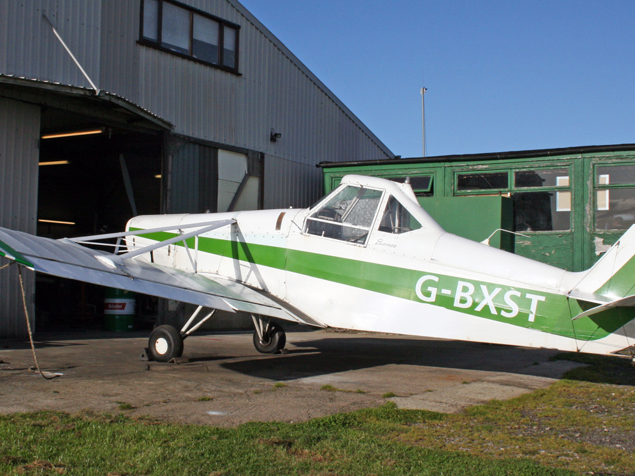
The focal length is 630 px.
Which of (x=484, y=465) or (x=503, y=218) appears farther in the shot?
(x=503, y=218)

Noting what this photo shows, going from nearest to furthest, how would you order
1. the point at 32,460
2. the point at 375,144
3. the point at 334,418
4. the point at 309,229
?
1. the point at 32,460
2. the point at 334,418
3. the point at 309,229
4. the point at 375,144

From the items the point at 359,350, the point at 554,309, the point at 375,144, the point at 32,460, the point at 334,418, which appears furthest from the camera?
the point at 375,144

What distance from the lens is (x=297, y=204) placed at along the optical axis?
19353 mm

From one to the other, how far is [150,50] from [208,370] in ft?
31.4

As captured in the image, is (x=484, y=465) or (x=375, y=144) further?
(x=375, y=144)

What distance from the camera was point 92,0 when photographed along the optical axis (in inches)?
552

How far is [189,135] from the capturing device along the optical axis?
16.0 metres

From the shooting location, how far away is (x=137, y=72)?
14939 millimetres

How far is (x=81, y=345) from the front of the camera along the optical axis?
37.4 ft

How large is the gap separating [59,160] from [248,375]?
1372 cm

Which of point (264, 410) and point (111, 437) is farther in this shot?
point (264, 410)

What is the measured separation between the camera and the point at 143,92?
15040 millimetres

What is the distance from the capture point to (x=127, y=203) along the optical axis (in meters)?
20.2

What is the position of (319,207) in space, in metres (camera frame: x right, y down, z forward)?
(0.02, -0.42, 8.87)

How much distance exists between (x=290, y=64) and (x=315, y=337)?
905 cm

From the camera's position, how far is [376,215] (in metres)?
8.30

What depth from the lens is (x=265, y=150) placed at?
18316 millimetres

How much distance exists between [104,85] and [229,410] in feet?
33.9

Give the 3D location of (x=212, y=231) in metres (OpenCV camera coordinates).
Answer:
(-1.69, -0.10, 10.13)

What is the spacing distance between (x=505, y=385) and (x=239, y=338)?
23.6 ft

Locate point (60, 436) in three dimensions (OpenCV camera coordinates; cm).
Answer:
(-192, 149, 462)

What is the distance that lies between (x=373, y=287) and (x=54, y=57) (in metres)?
9.16
